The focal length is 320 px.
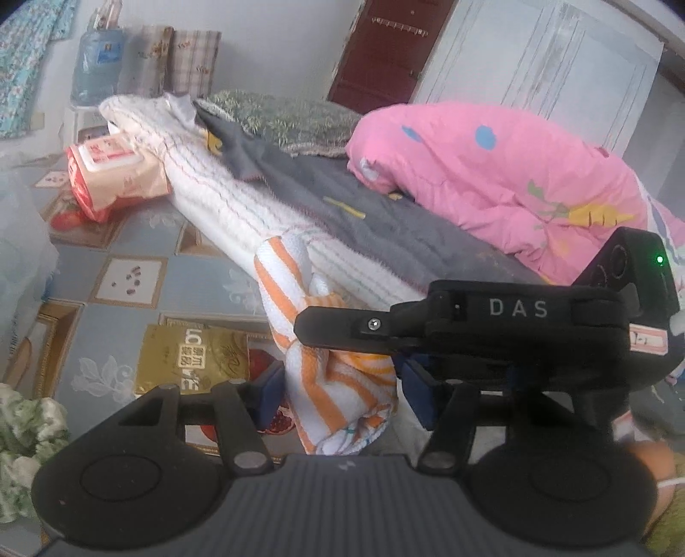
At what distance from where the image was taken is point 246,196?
1.008 feet

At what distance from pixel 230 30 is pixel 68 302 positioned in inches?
78.50

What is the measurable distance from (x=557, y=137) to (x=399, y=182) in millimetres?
396

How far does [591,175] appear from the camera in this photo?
51.5 cm

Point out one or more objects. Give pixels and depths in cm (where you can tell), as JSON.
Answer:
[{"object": "orange-and-white striped towel", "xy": [338, 386], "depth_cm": 13.7}, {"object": "large pink spotted quilt", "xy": [492, 172], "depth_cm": 55.7}, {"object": "grey quilted blanket", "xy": [343, 206]}]

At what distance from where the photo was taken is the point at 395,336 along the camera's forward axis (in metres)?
0.116

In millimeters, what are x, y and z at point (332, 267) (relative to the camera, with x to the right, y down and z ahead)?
(-11, -23, 276)

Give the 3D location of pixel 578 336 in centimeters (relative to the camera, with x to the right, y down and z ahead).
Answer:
(6.7, 1.2, 7.4)

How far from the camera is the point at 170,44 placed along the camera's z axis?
1.099 meters

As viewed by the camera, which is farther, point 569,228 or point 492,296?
point 569,228

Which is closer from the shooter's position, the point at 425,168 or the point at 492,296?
the point at 492,296

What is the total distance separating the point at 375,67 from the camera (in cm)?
216.9

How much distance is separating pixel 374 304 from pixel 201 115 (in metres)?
0.486

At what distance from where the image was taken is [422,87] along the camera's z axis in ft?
6.706

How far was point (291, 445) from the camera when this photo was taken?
0.184 m

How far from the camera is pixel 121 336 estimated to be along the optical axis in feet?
0.634

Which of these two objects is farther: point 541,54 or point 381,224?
point 541,54

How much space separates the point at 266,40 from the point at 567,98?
6.479 ft
